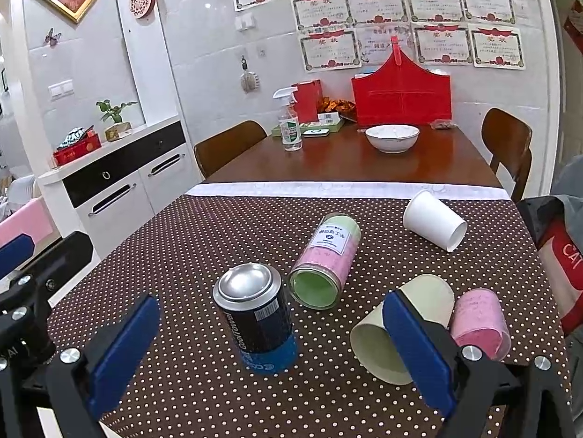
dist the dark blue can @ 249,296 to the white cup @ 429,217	29.7 cm
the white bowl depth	73.8 cm
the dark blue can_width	5.6 cm
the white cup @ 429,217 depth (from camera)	38.3 cm
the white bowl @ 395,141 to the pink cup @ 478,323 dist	63.6 cm
